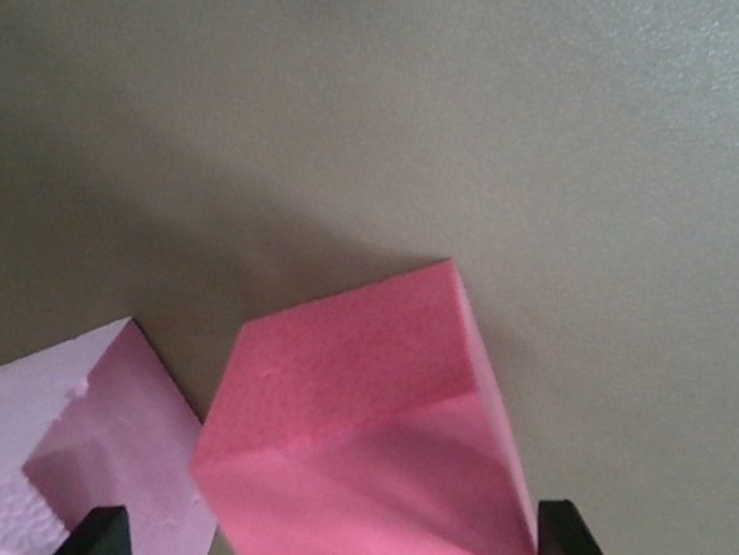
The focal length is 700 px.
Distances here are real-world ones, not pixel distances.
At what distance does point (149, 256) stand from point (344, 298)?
53 mm

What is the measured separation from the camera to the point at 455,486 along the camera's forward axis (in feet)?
0.457

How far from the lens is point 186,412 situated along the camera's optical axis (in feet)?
0.656

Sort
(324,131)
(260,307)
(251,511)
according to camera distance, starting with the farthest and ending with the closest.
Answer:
(260,307), (324,131), (251,511)

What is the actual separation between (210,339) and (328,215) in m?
0.050

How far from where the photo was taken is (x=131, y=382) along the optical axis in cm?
18.0

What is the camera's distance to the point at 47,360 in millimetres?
185

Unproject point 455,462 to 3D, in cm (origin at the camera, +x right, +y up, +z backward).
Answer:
(1.7, -3.7, -13.7)

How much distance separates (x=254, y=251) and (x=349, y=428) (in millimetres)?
64

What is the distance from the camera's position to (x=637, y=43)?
15.7cm

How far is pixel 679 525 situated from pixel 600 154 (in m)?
0.126

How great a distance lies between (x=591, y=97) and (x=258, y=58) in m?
0.079

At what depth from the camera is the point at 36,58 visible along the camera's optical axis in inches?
6.42

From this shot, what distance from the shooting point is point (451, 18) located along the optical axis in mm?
157

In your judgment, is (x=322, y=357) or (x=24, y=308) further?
(x=24, y=308)

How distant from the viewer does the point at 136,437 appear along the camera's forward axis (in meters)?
0.173

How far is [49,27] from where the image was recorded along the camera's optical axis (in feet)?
0.525

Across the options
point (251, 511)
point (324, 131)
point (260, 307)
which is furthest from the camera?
point (260, 307)

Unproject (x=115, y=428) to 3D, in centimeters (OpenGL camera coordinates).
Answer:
(-6.1, -3.6, -16.7)

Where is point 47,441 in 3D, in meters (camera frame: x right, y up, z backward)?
(-0.067, -0.034, -0.146)

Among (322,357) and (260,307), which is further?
(260,307)

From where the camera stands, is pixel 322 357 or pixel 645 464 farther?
pixel 645 464

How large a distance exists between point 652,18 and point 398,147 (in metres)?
0.065
